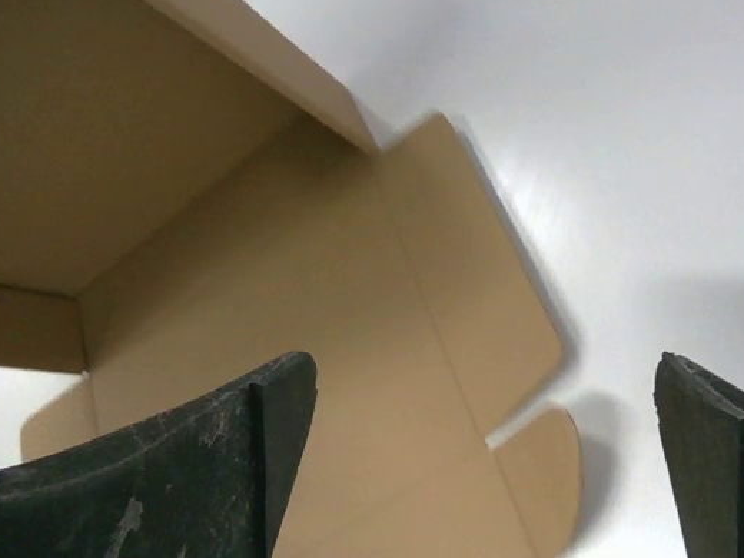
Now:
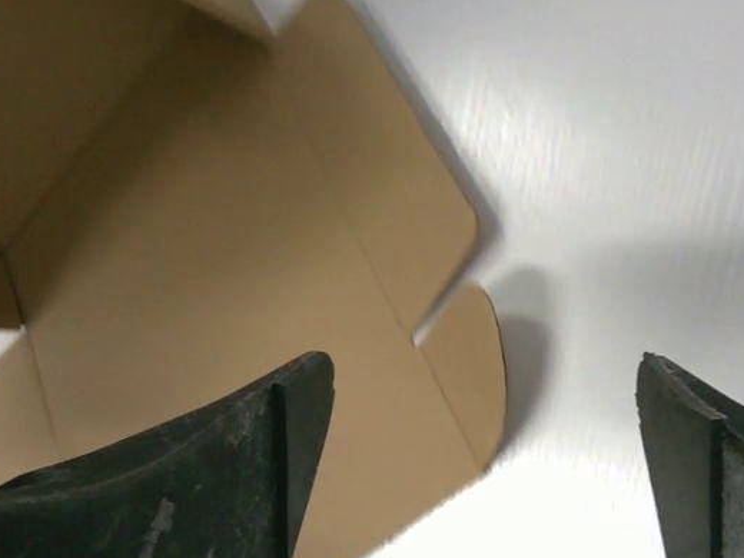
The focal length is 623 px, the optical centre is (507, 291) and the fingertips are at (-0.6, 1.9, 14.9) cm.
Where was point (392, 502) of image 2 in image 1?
out of view
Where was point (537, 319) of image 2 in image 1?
[608, 441]
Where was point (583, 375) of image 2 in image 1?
[642, 492]
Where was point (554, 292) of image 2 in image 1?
[624, 418]
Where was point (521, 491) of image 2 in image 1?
out of view
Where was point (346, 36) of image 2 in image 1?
[449, 162]
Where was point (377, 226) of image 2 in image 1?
[462, 335]
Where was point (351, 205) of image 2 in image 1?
[438, 311]
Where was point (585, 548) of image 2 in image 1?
out of view
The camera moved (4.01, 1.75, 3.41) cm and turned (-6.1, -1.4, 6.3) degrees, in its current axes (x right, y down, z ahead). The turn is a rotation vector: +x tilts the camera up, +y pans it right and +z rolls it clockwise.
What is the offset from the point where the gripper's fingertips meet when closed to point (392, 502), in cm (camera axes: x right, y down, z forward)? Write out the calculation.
In image 1: out of view, so can't triangulate
Depth by eye ≈ 24.4 cm
Right of the camera = (x − centre x) × depth ÷ focal length = (392 − 507) × 24.4 ÷ 623 = -4.5 cm
Down from the camera = (y − centre y) × depth ÷ focal length = (502 − 291) × 24.4 ÷ 623 = 8.3 cm
Offset = (right, down, depth) − fingertips = (-4.5, 8.3, 24.4) − (-0.6, 1.9, 14.9) = (-3.9, 6.4, 9.5) cm
If I closed now, would that point be between the fingertips? no
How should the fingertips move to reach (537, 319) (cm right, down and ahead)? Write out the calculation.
In image 1: (608, 441)
Lens distortion: small
With the camera's turn undone = (608, 441) rotated by (6.1, 1.4, -6.3) degrees = (634, 360)
Shift in x = 634 − 537 = 97 px
Pixels from centre = 634 − 507 = 127 px
Depth = (focal length × move right − pixels from centre × move ahead) ÷ shift = (623 × 4.01 − 127 × 3.41) ÷ 97 = (2498.23 − 433.07) ÷ 97 = 2065.16 ÷ 97 = 21.3 cm
Right of the camera = (x − centre x) × depth ÷ focal length = (537 − 507) × 21.3 ÷ 623 = 1.0 cm
Down from the camera = (y − centre y) × depth ÷ focal length = (319 − 291) × 21.3 ÷ 623 = 1.0 cm
Offset = (right, down, depth) − fingertips = (1.0, 1.0, 21.3) − (-0.6, 1.9, 14.9) = (1.6, -0.9, 6.4) cm
If I closed now, would that point be between the fingertips? no
